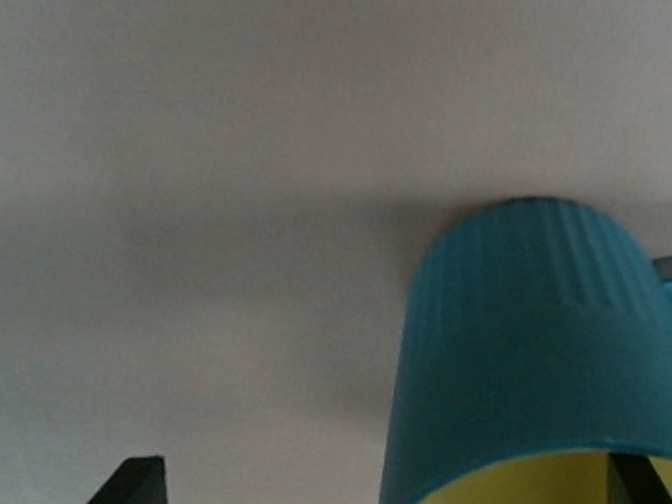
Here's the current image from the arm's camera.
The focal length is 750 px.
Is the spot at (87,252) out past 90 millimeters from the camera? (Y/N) Y
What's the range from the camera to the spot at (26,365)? 259 millimeters
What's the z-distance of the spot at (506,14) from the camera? 178 millimeters
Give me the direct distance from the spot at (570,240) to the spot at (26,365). 179 millimeters
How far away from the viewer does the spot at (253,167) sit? 210 millimeters
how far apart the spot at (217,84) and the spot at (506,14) 77 millimeters
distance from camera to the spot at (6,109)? 211 millimeters
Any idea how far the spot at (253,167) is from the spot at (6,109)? 67 millimeters
